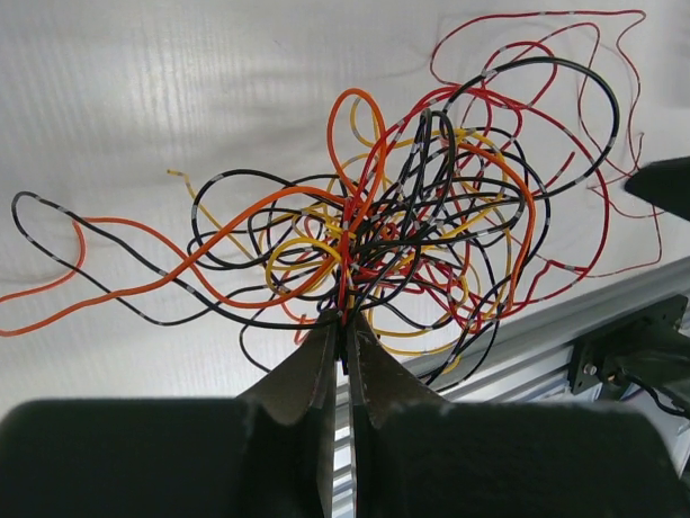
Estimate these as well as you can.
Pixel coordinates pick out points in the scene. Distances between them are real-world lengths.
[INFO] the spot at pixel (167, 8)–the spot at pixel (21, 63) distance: 6.0 centimetres
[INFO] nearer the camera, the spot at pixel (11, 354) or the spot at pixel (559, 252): the spot at pixel (11, 354)
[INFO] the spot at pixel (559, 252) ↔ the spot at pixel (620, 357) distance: 18.3 centimetres
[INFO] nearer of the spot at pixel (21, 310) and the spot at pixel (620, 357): the spot at pixel (21, 310)
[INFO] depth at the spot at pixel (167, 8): 18.5 centimetres
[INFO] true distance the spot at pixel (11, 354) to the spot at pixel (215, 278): 9.7 centimetres
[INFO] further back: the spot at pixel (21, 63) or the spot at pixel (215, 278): the spot at pixel (215, 278)
